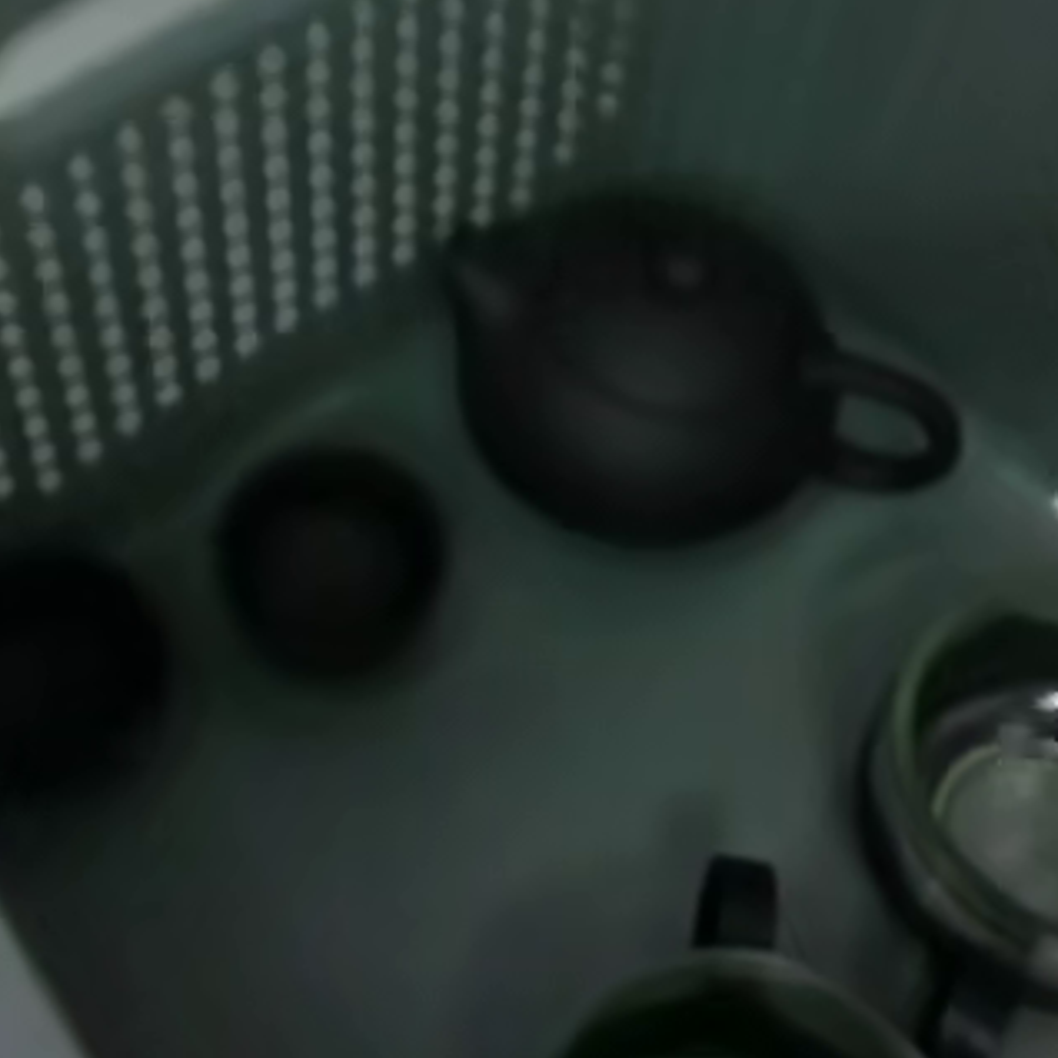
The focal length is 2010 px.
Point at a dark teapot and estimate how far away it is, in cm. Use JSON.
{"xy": [653, 377], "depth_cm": 40.6}
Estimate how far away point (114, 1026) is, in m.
0.37
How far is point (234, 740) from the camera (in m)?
0.40
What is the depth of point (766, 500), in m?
0.42
